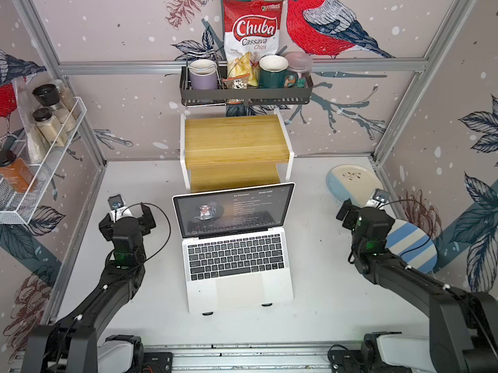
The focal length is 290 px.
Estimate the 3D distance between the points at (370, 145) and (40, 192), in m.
1.233
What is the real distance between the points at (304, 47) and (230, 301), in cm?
82.7
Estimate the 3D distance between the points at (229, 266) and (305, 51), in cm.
72.9
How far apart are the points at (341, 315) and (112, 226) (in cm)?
68.6
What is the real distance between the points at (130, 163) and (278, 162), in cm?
72.0
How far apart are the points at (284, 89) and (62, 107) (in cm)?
65.1
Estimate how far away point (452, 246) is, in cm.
88.4
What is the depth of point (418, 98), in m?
1.022
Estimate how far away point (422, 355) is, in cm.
51.1
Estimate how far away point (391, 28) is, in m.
0.898
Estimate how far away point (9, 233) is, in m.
0.758
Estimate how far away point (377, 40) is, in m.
0.925
